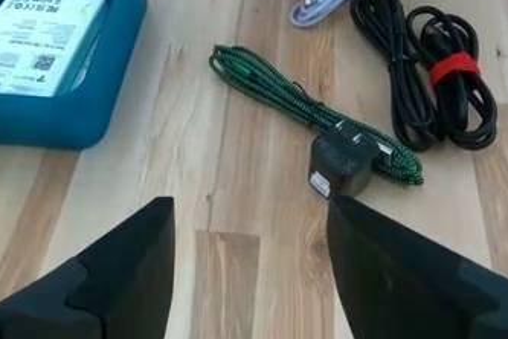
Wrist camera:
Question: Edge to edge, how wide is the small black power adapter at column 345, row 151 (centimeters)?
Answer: 3.9

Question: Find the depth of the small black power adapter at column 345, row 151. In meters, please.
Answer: 0.284

